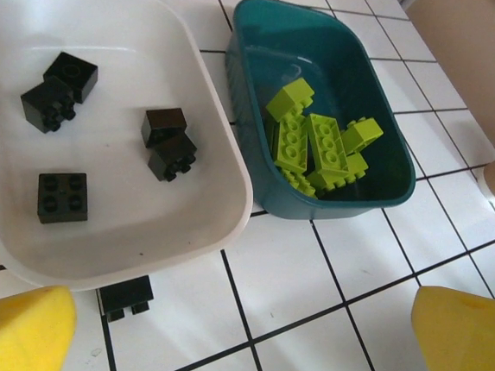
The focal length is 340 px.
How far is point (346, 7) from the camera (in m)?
0.56
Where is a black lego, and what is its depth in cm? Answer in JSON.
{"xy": [124, 295], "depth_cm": 21.7}
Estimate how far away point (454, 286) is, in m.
0.37
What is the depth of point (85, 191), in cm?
24.7
